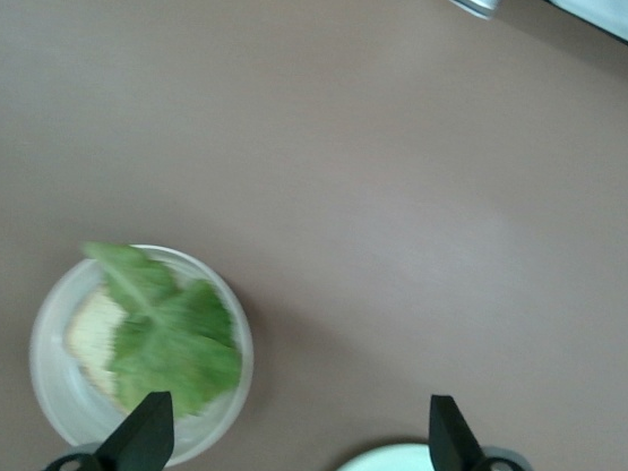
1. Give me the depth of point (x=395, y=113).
0.418 m
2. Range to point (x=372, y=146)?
0.417 m
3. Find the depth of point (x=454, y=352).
0.396 m
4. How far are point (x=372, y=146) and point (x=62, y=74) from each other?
0.317 m
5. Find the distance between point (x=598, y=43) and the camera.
0.407 m
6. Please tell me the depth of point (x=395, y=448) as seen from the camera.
0.374 m
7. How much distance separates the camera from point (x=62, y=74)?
0.449 m
